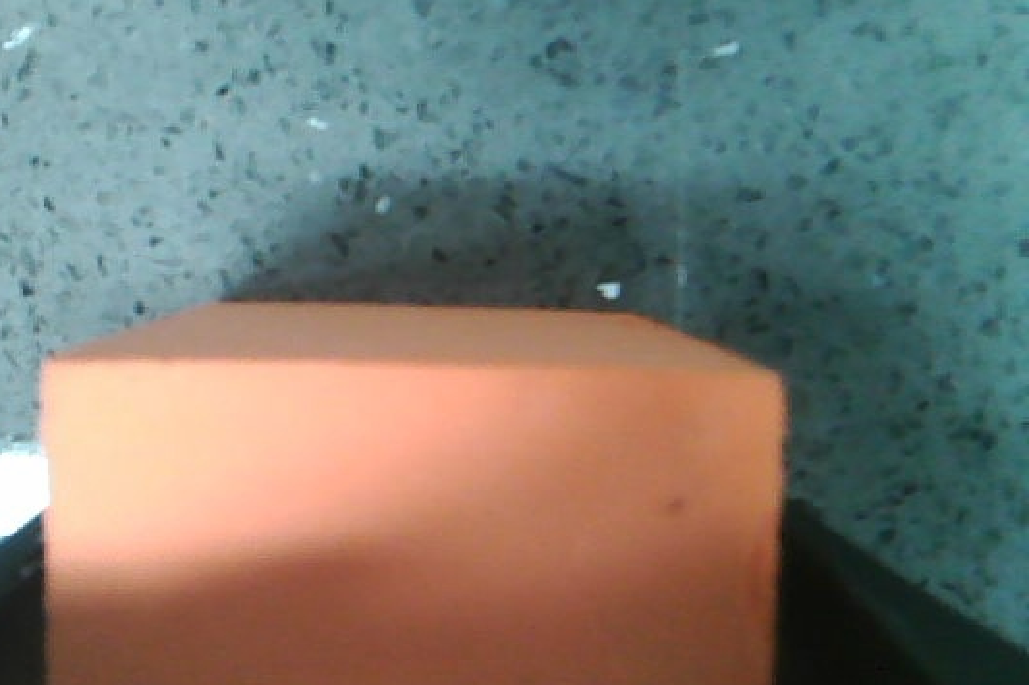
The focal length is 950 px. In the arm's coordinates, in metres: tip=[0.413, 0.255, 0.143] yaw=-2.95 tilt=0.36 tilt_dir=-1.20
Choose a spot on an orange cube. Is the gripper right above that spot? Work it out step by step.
Orange cube: pixel (412, 494)
Going straight down, the gripper lands at: (429, 558)
Gap right in the image ≈ 0.001 m
Gap up in the image ≈ 0.016 m
Image right, in the arm's axes = (cos(yaw), sin(yaw)) = (cos(-2.95), sin(-2.95)) = (-0.982, -0.190)
Image up, in the arm's axes = (-sin(yaw), cos(yaw)) = (0.190, -0.982)
Move = gap right × image right + gap up × image up = 0.001 × (-0.982, -0.190) + 0.016 × (0.190, -0.982) = (0.002, -0.016) m
Goal = tip + move = (0.413, 0.255) + (0.002, -0.016) = (0.415, 0.239) m
Length of the move = √(0.002² + (-0.016)²) = 0.016 m
Lined up (within 0.02 m)? 0.016 < 0.02, so yes
